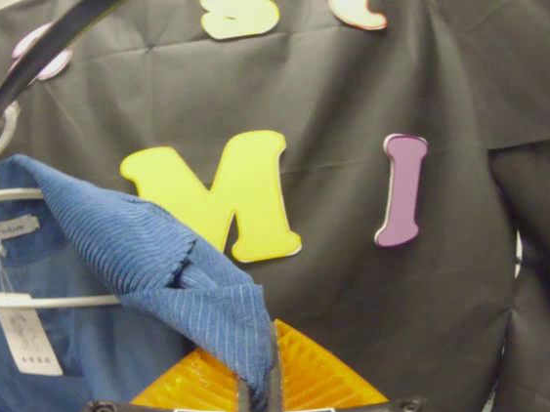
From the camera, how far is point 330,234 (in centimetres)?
68.4

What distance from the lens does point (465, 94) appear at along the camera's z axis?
0.741m

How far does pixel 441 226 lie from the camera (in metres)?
0.736

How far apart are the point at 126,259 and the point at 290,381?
0.312 ft

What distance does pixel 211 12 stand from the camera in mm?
652

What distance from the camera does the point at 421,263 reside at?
0.734m

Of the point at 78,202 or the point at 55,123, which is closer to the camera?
the point at 78,202

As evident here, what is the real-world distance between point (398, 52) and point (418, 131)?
266 millimetres

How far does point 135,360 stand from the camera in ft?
0.540

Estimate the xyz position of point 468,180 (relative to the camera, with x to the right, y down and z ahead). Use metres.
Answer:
(0.526, -0.077, 0.733)

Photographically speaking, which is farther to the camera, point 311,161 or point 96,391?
point 311,161

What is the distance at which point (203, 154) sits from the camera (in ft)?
2.109

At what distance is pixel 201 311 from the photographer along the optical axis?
0.120 metres

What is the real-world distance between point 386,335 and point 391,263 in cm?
22.7

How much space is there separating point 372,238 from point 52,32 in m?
0.715

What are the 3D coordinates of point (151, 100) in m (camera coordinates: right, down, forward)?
(-0.273, -0.270, 0.628)

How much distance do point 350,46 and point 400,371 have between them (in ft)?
3.337

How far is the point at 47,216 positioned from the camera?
19.6 cm

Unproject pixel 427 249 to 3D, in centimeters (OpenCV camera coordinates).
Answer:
(39.3, 12.7, 73.4)

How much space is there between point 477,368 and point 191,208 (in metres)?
1.079

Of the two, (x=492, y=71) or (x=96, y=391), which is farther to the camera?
(x=492, y=71)

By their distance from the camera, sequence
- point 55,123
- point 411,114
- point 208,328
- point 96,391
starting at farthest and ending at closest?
1. point 411,114
2. point 55,123
3. point 96,391
4. point 208,328

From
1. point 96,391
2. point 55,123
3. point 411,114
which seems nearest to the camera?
point 96,391
